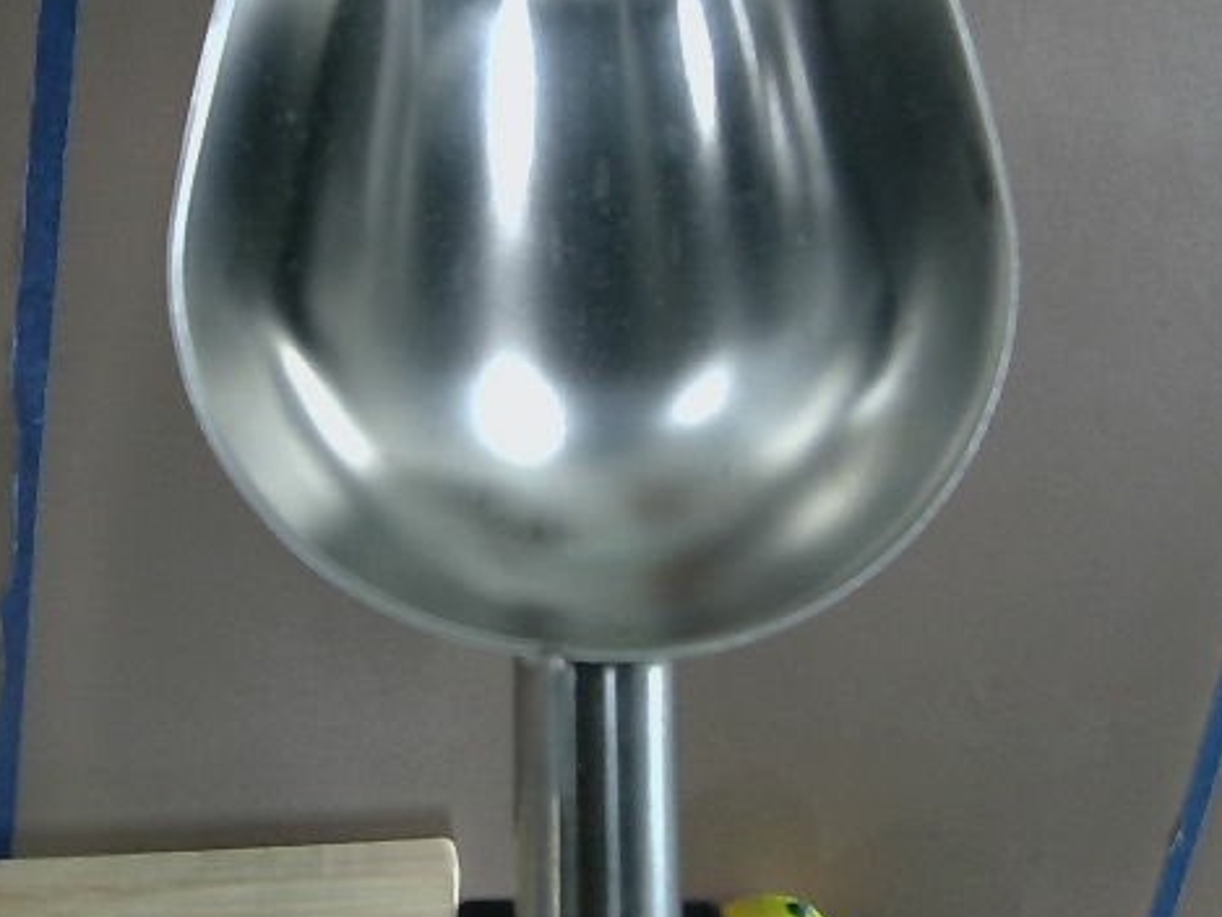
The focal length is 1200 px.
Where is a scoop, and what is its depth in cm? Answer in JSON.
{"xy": [592, 267], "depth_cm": 12.8}
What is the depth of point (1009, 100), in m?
0.357
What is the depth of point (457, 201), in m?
0.131
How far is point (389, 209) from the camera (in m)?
0.132
